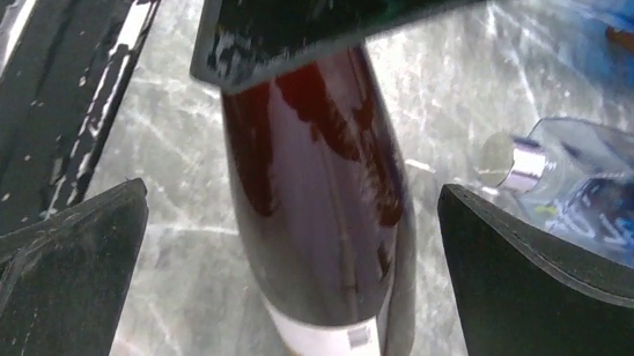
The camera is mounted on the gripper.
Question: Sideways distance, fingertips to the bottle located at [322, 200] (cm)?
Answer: right by 1.0 centimeters

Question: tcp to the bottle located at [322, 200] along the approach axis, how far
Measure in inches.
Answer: 0.4 inches

